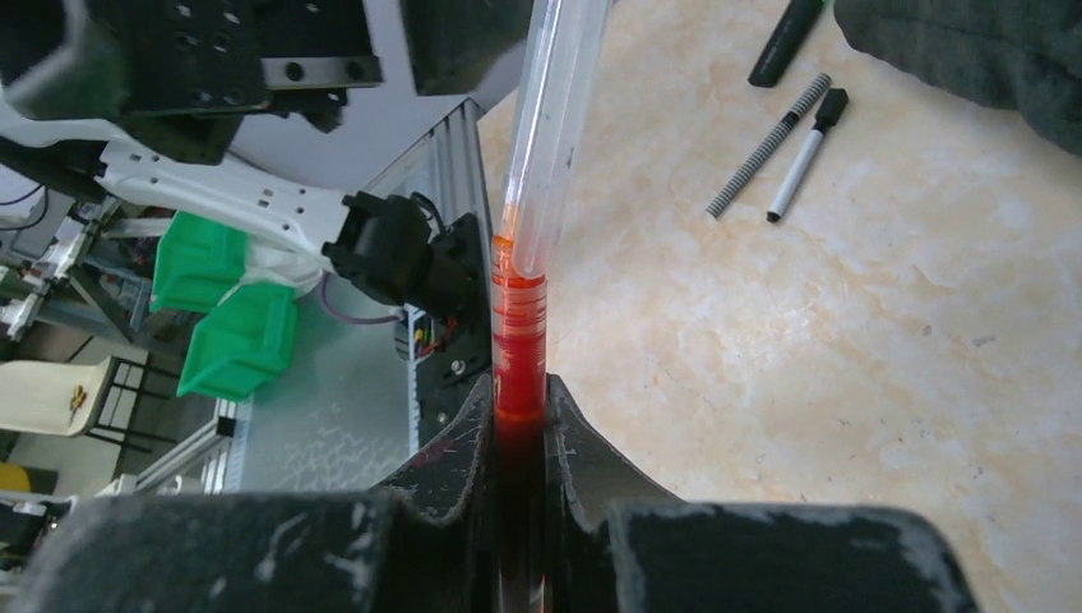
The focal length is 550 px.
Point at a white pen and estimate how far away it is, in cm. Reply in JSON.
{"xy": [832, 107], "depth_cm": 38.1}
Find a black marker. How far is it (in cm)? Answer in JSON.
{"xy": [764, 73], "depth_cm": 43.2}
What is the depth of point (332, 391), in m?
0.670
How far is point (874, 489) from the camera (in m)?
0.294
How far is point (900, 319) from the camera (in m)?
0.317
